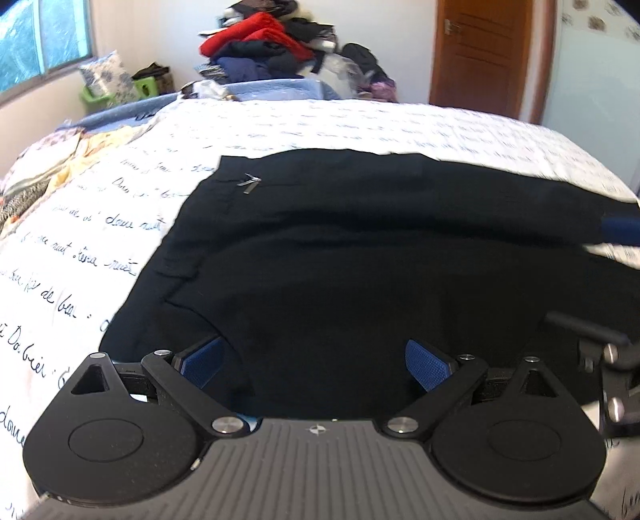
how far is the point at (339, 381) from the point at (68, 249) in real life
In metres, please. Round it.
Somewhere around 0.35 meters.
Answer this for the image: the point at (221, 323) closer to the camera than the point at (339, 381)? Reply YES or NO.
NO
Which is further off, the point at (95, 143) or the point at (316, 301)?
The point at (95, 143), by depth.
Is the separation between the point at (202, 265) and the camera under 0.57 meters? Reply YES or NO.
YES
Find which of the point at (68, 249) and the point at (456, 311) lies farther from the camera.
The point at (68, 249) is the more distant one.
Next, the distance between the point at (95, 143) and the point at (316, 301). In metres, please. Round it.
About 0.96 meters, straight-line.
